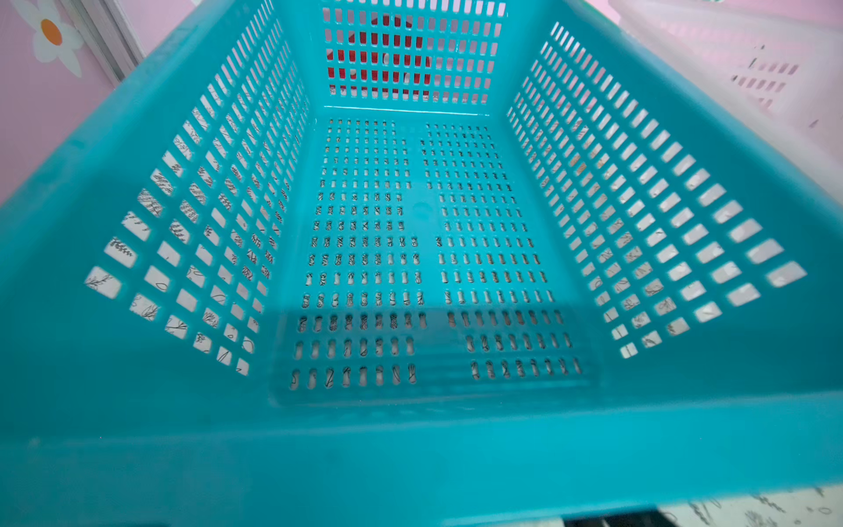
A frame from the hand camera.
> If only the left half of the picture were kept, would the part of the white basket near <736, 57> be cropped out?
Yes.
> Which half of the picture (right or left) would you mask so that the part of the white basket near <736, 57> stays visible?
Left.
